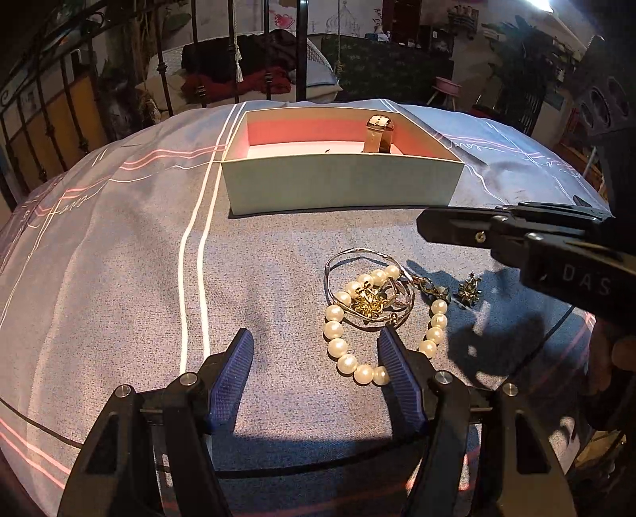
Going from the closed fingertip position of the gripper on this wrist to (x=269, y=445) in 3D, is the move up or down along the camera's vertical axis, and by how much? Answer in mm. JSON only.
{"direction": "down", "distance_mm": 39}

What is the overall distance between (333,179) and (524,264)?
0.461ft

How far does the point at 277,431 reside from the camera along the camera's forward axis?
0.086m

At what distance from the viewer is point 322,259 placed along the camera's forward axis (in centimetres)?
15.3

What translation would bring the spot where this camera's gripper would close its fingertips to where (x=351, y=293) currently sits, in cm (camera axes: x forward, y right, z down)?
(0.2, 1.9, -2.1)

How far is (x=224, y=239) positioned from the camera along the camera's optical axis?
0.534ft

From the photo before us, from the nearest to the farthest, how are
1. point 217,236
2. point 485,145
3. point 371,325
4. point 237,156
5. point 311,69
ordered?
point 371,325, point 217,236, point 237,156, point 485,145, point 311,69

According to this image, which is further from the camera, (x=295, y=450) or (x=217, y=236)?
(x=217, y=236)

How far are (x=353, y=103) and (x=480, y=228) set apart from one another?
44.3cm

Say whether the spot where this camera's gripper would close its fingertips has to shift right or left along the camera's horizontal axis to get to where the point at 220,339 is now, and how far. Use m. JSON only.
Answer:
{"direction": "left", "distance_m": 0.050}

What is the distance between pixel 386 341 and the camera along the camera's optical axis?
0.104 metres

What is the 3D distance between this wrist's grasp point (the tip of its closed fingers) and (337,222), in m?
0.086

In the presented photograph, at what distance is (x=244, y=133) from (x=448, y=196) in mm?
221

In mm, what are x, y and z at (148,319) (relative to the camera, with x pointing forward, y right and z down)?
(117, -100, 30)

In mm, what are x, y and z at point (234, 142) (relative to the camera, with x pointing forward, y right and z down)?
(183, -72, -109)

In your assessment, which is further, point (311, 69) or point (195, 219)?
point (311, 69)

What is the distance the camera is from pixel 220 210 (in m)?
0.187

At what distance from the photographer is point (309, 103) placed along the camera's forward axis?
39.0 cm

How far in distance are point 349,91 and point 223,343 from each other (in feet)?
8.382

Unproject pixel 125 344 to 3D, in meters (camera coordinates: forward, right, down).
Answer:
(0.105, -0.112, 0.045)

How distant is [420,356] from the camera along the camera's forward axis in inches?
3.39

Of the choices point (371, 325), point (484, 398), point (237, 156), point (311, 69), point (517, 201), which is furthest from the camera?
point (311, 69)

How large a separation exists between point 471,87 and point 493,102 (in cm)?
38.8

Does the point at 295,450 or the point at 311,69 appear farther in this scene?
the point at 311,69

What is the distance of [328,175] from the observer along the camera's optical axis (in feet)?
0.550

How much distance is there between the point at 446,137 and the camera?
12.27 inches

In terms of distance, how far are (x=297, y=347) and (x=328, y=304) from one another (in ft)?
0.099
